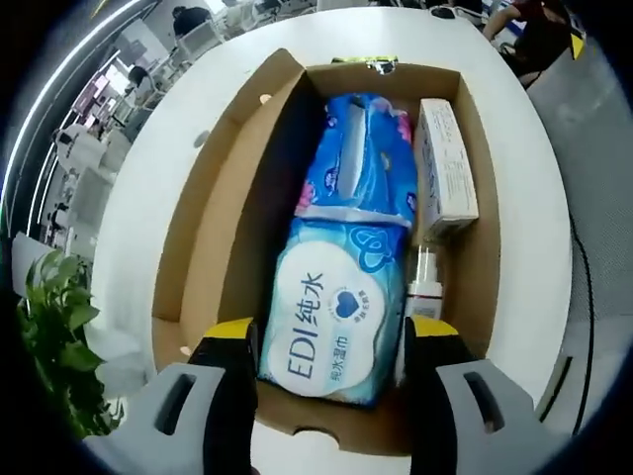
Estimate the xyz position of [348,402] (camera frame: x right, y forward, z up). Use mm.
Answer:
(16, 112, -123)

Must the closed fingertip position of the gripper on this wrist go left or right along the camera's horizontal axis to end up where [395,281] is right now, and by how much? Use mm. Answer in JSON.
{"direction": "right", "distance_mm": 48}

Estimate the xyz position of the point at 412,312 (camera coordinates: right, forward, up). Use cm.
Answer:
(6.4, 13.7, -6.0)

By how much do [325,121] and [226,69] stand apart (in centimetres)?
49.3

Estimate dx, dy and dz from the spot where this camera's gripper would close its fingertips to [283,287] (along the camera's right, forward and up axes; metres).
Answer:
(-0.026, 0.011, 0.012)

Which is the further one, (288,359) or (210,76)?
(210,76)

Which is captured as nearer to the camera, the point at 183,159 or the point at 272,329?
the point at 272,329

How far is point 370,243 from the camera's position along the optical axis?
13.6 cm

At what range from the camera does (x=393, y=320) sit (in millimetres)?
125

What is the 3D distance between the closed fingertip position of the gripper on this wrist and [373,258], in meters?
0.05

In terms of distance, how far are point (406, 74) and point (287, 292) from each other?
0.21 metres

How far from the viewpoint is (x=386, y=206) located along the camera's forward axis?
0.463ft

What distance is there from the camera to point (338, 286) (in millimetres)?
125

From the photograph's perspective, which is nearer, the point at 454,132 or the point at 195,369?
the point at 195,369

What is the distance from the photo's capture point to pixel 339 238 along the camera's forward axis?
0.14 m

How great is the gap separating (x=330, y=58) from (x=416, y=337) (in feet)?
1.43

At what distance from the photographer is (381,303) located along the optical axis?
0.12 meters

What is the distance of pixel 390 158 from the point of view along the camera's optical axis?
15.5cm

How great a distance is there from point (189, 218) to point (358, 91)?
235 mm

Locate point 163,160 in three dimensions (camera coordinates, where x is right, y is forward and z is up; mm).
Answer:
(-363, 345, 155)

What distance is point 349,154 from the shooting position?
0.15 meters

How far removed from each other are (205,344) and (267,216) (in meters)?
0.10

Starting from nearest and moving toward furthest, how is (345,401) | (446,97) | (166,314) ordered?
(345,401) → (446,97) → (166,314)

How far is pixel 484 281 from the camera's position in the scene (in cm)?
9.6

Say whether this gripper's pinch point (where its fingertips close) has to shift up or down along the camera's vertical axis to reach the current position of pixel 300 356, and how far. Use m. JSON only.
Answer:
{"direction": "down", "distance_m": 0.033}

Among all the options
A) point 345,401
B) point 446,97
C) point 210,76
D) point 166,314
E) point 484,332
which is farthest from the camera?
point 210,76

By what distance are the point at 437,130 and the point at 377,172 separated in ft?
0.21
